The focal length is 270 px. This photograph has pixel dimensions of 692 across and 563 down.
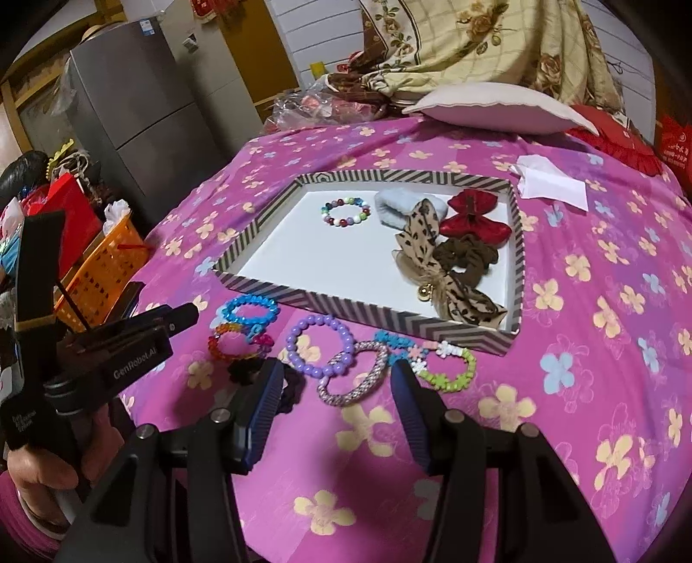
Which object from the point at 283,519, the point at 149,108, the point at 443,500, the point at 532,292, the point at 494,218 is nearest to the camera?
the point at 443,500

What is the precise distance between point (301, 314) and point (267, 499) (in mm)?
180

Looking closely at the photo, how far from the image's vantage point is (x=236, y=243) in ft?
1.10

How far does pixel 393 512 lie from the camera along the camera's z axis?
13.3 cm

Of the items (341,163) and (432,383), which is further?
(341,163)

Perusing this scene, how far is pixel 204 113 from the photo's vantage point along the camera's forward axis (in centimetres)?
131.3

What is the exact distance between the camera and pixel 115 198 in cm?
92.2

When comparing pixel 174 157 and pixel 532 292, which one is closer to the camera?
pixel 532 292

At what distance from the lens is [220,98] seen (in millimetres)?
1226

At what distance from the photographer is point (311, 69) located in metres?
0.89

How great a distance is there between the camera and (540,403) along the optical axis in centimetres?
14.3

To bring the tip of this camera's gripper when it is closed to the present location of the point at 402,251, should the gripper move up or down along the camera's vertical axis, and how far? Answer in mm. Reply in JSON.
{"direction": "up", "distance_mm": 81}

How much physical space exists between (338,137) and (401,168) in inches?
11.56

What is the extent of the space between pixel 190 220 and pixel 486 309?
0.63 m

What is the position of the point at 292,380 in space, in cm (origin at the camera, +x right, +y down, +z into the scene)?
(-3.4, 6.9, 20.9)

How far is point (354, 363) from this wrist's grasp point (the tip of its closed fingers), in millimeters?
93

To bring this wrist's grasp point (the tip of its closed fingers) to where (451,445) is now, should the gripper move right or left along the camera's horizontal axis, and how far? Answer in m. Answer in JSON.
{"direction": "right", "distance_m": 0.035}

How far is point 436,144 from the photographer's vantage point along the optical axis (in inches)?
17.71

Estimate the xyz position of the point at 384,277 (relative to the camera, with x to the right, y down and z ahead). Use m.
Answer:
(0.052, -0.019, 0.266)

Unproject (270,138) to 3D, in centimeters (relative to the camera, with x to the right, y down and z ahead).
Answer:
(-21.5, -53.8, 77.4)

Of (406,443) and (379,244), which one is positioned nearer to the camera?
(406,443)

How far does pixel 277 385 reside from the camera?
0.11 metres

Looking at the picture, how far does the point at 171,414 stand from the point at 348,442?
0.651 feet

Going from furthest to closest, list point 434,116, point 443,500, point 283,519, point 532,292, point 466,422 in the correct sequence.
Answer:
1. point 434,116
2. point 532,292
3. point 283,519
4. point 466,422
5. point 443,500

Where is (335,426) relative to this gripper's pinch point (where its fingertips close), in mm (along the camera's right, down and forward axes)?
(0, 64, 58)

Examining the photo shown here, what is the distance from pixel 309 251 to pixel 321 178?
6.16 inches

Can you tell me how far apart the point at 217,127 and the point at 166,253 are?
1492 mm
